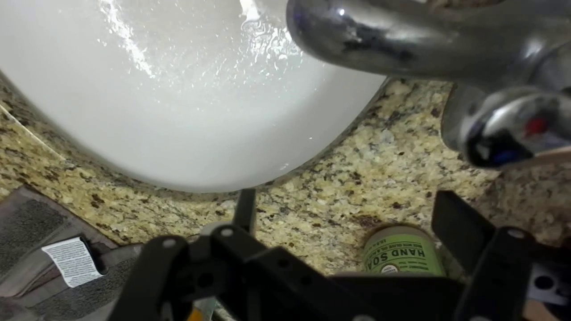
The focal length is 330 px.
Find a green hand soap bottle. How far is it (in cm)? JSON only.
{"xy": [403, 252], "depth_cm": 27.4}
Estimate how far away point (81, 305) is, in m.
0.384
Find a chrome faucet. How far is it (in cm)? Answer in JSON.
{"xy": [402, 40], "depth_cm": 13.4}
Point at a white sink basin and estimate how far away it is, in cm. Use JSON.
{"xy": [187, 133], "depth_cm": 30.7}
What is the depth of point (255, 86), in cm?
26.5
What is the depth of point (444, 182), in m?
0.270
